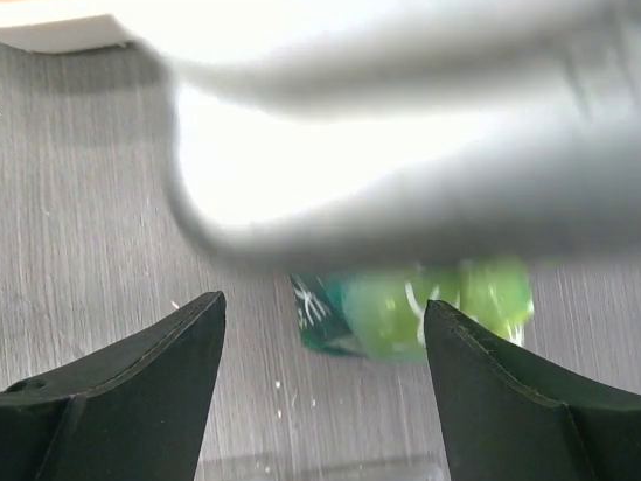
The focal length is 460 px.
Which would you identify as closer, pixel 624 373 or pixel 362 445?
pixel 362 445

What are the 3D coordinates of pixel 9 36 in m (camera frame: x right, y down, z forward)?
(-0.178, -0.117, 0.267)

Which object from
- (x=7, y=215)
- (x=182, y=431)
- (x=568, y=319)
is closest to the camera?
(x=182, y=431)

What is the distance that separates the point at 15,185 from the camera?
31.7cm

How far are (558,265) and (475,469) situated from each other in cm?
35.0

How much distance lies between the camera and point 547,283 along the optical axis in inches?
15.44

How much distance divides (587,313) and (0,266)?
46.5cm

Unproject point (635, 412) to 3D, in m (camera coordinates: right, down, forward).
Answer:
(0.033, 0.018, 0.046)

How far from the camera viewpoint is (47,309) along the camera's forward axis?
31.2 centimetres

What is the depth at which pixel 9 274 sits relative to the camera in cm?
31.0

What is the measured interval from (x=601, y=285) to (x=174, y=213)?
1.219 ft

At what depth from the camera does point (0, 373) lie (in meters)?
0.302

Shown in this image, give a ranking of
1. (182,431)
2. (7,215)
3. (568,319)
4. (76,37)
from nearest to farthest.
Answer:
(182,431)
(76,37)
(7,215)
(568,319)

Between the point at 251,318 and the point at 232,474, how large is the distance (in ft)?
0.370

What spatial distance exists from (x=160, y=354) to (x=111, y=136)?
28.3 cm

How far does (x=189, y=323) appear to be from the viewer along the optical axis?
0.115 metres

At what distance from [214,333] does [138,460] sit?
5.6 centimetres

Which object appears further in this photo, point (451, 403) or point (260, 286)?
point (260, 286)

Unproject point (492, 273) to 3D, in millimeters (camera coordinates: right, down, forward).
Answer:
(71, 14, 186)

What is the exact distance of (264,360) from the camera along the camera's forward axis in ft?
1.107

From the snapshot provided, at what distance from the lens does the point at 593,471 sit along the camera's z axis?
5.5 cm

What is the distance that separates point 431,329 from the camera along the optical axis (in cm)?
13.7

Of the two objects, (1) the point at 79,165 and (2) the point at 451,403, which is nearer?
(2) the point at 451,403
